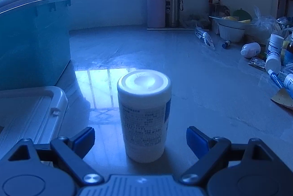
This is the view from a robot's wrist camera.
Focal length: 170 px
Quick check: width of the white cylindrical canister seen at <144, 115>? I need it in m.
0.044

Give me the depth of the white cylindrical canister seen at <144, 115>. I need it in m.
0.135

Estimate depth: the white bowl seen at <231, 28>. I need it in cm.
53.7

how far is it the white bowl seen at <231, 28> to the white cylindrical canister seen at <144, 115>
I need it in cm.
57.4

